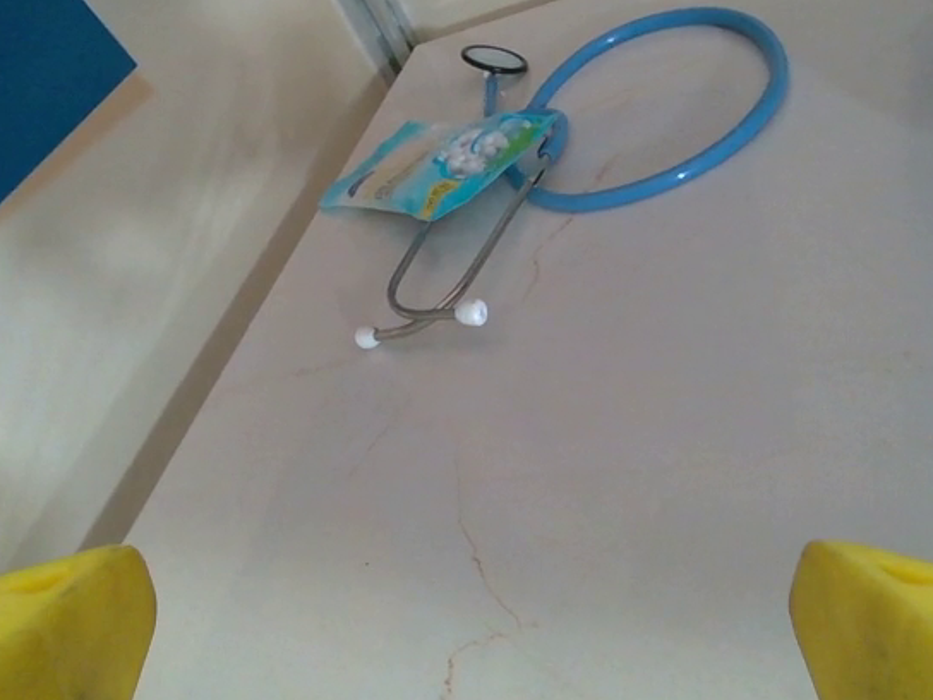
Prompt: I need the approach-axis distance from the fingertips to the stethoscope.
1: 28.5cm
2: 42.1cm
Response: 2: 42.1cm

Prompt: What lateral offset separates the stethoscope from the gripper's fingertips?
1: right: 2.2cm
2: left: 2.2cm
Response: 1: right: 2.2cm

